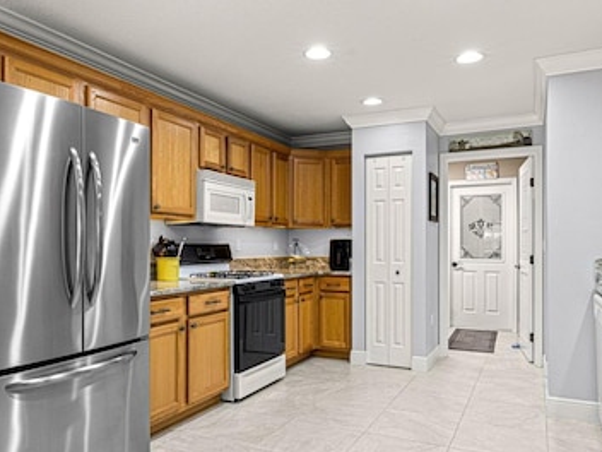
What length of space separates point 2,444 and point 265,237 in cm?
396

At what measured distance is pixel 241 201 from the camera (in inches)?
183

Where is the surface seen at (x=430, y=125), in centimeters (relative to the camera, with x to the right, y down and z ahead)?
(127, -98, 511)

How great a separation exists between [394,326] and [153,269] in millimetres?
2384

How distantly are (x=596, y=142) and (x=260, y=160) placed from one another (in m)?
2.92

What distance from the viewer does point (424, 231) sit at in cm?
491

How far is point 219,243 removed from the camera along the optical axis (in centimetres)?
494

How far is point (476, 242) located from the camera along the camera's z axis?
757 cm

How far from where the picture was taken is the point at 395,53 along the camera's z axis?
11.5 feet

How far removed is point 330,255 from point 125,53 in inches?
125

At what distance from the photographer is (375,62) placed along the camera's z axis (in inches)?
145

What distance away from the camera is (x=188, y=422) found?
11.4 ft

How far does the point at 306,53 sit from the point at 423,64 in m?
0.86

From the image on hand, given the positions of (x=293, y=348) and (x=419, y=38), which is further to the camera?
(x=293, y=348)

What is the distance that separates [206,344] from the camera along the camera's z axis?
3.61m

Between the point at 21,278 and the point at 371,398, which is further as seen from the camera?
the point at 371,398

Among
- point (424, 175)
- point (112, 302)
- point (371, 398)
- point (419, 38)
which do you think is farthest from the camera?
point (424, 175)

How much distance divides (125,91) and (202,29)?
0.73 metres

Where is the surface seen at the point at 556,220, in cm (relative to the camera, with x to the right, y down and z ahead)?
(179, -4, 363)

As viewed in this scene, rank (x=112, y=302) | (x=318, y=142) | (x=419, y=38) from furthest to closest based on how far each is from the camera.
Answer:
1. (x=318, y=142)
2. (x=419, y=38)
3. (x=112, y=302)

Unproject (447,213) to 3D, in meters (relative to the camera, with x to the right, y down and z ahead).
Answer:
(1.60, -0.13, 5.64)

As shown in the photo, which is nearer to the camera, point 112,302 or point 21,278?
point 21,278

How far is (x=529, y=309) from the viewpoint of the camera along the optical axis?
5.63 m
